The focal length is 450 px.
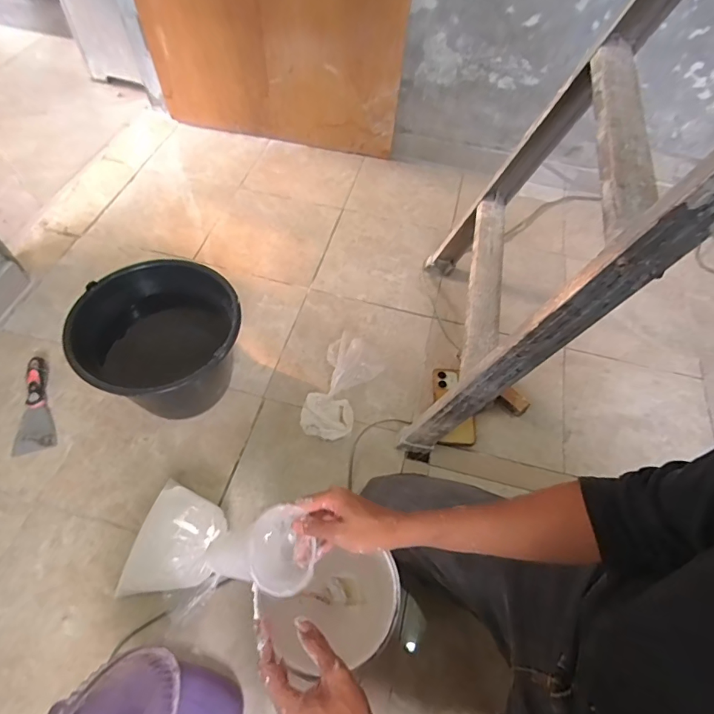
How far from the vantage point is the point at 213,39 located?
3.748 ft

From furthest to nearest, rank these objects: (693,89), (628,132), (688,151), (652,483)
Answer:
(688,151) → (693,89) → (628,132) → (652,483)

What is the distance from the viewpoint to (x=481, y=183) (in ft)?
4.155

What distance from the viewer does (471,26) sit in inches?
41.11

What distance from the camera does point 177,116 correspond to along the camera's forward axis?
1.345 metres

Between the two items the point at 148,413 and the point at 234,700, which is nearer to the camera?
the point at 234,700

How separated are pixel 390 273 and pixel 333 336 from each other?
0.223 meters

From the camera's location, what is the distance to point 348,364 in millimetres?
898

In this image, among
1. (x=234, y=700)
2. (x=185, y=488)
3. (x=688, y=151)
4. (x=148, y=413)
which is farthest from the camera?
(x=688, y=151)

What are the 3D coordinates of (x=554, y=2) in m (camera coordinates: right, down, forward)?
(0.427, -0.764, 0.964)

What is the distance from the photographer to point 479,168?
1.291 metres

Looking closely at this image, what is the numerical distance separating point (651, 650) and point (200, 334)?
2.651 feet

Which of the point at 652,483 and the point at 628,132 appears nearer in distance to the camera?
the point at 652,483

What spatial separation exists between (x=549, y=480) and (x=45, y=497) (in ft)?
2.905

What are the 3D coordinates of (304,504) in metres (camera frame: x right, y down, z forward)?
(-0.061, 0.172, 0.522)

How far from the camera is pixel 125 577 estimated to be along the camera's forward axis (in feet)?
2.170

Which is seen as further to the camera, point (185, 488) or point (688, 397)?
point (688, 397)

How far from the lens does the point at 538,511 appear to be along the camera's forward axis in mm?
451

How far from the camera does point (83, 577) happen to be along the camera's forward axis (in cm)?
68.1

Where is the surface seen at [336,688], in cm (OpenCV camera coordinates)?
(-2.0, 31.3, 42.2)

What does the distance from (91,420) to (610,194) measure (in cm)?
90.3

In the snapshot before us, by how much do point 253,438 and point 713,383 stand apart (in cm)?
95.7

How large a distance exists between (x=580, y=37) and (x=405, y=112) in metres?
0.430
